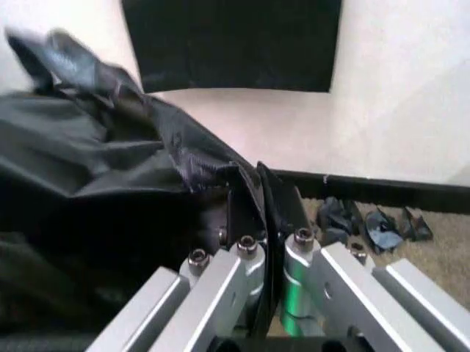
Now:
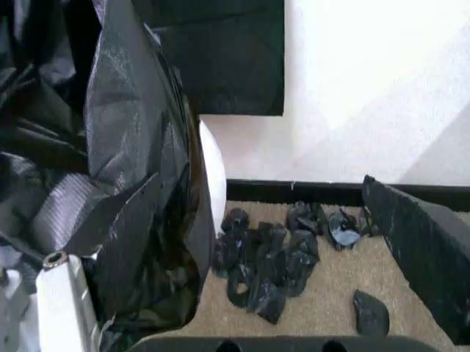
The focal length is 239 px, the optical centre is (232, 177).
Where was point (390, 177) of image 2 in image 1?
[440, 176]
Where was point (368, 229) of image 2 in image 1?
[411, 233]
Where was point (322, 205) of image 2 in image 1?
[356, 203]
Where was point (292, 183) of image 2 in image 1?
[325, 176]
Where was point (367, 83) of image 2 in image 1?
[428, 63]
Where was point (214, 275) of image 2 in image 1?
hidden
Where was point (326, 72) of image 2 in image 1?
[381, 47]
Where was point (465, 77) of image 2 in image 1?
out of view
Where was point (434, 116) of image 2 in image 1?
out of view
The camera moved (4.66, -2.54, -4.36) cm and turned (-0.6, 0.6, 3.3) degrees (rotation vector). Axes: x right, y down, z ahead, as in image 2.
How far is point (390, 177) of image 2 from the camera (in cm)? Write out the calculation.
In image 1: (440, 176)
Lens distortion: small
Corrected for the turn = (440, 176) rotated by (0.6, -0.6, -3.3) degrees = (435, 162)
Shift in x = 435 − 390 = 45 px
Pixels from centre = 435 − 232 = 203 px
Depth = (focal length × move right − pixels from centre × move ahead) / shift = (239 × 4.66 − 203 × (-4.36)) / 45 = (1113.74 − (-885.08)) / 45 = 1998.82 / 45 = 44.4 cm
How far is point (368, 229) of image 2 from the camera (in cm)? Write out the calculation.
In image 1: (411, 233)
Lens distortion: small, but non-square pixels can throw off triangulation
Estimated depth ≈ 45.7 cm
